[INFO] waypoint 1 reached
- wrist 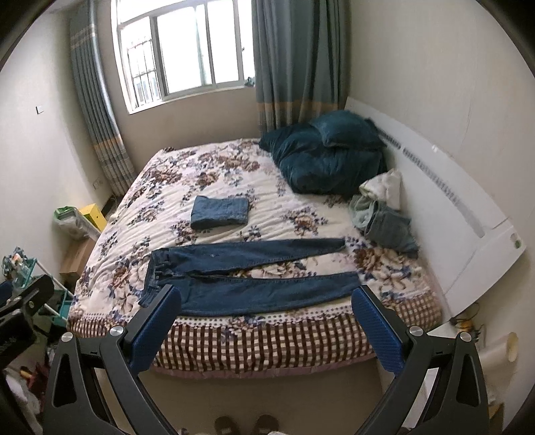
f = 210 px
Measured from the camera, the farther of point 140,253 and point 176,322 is point 140,253.
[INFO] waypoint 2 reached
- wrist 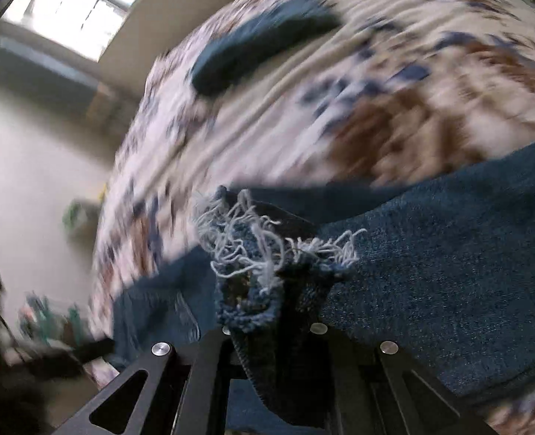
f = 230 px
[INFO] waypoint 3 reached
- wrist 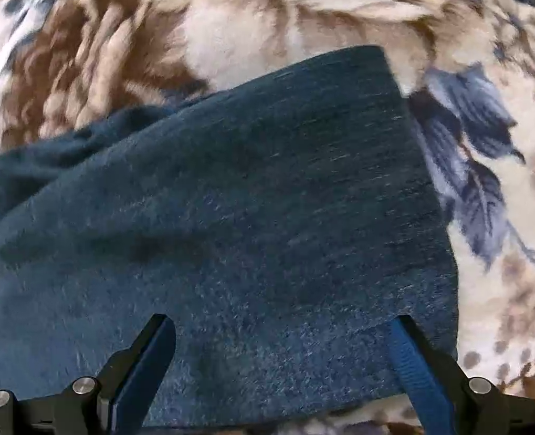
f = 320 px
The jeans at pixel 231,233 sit 12.7 cm from the camera.
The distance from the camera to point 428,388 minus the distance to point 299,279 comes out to -5.0 cm.
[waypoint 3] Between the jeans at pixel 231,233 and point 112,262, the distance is 5.8 cm.
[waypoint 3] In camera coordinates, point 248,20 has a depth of 14.7 cm.
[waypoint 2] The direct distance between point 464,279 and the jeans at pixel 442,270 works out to 1.5 cm.
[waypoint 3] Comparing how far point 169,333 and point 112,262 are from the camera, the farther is point 112,262.
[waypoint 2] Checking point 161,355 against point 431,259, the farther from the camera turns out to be point 431,259.
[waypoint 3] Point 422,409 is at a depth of 7.5 cm.
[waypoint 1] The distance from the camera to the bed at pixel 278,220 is 99.9 cm.
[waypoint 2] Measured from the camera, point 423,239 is 10.6 cm away.
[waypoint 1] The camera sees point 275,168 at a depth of 130.7 cm.
